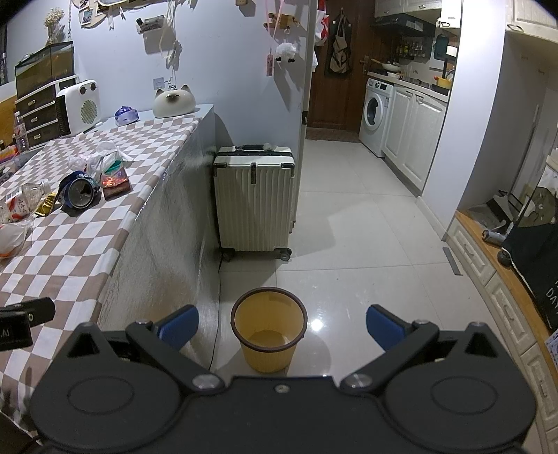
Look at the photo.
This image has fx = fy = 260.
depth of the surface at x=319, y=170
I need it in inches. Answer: 84.5 in
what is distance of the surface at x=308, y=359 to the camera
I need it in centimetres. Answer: 92.9 cm
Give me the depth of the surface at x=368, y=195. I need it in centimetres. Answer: 189.1 cm
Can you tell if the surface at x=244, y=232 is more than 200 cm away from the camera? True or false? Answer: False
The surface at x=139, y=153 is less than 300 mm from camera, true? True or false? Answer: False
